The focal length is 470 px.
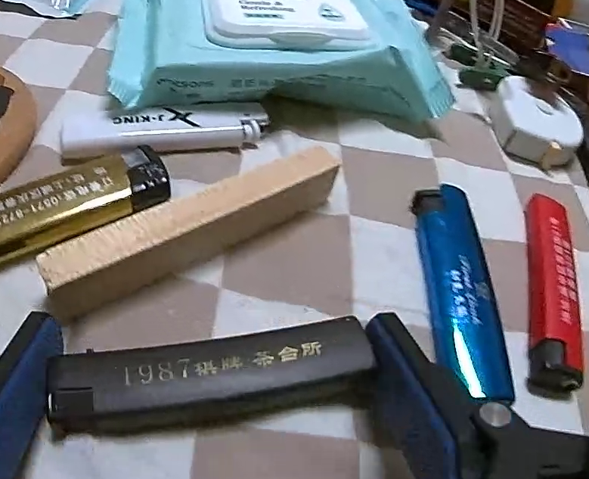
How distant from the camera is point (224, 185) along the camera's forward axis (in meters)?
0.131

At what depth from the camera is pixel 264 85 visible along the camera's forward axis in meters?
0.166

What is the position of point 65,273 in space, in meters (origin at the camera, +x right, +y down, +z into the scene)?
(-0.055, 0.009, 0.102)

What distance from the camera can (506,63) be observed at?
22.0cm

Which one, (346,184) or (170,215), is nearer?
(170,215)

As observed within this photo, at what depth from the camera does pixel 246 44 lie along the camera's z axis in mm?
163

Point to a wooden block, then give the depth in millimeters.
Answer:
[191,231], 121 millimeters

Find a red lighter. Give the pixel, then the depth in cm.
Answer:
(554, 292), 13.7 cm

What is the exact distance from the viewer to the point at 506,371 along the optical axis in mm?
121

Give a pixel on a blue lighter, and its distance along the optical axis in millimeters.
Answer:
[463,288], 135 millimeters

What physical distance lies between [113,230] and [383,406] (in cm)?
8.1

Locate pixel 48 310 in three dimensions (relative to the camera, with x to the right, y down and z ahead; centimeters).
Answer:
(-6.5, 2.0, 11.2)

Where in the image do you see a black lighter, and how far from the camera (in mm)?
(210, 379), 99 mm

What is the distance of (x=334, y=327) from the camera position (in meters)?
0.113

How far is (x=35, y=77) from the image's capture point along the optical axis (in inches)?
6.70

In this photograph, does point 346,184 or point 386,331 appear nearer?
point 386,331

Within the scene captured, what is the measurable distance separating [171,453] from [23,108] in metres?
0.132

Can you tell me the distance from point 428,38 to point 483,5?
0.158 ft

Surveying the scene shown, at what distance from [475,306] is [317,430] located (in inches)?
2.34

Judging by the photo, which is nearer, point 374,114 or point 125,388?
point 125,388

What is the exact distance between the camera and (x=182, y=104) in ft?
0.540
